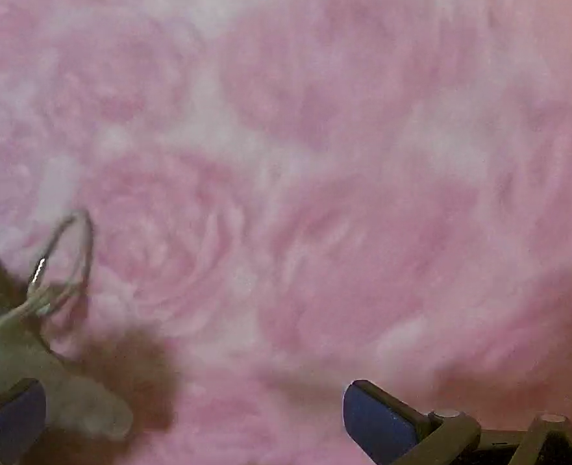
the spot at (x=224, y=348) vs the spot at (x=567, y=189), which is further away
the spot at (x=224, y=348)
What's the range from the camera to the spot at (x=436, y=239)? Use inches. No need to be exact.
9 inches
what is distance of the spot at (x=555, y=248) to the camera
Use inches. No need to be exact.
9 inches
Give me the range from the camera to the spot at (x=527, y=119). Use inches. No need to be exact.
9 inches
